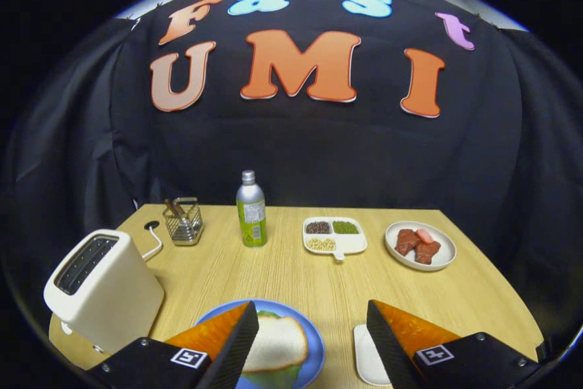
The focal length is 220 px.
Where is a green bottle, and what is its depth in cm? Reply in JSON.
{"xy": [249, 196], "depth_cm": 43.8}
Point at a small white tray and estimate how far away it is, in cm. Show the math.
Position in the image: (351, 242)
Edges: (303, 237), (366, 239)
Size in pixels = √((366 - 303)² + (239 - 237)²) = 63 px
True size ≈ 16.1 cm
Depth = focal length · true size / size in pixels = 220 · 16.1 / 63 = 56.2 cm
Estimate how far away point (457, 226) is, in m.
0.823
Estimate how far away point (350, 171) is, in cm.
71.6
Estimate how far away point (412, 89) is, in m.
0.529
